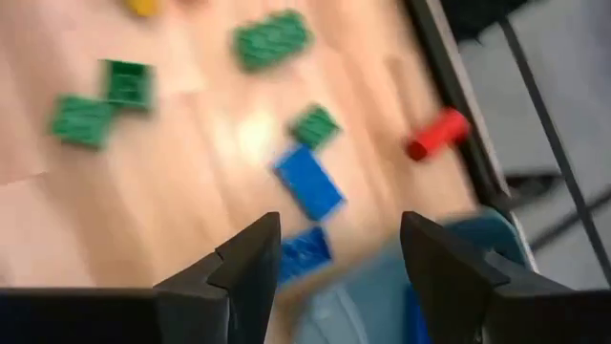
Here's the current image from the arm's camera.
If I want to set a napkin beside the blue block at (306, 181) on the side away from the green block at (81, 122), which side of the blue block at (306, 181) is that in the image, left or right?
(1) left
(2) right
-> 2
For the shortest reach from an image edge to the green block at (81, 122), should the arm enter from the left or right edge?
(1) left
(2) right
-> 1
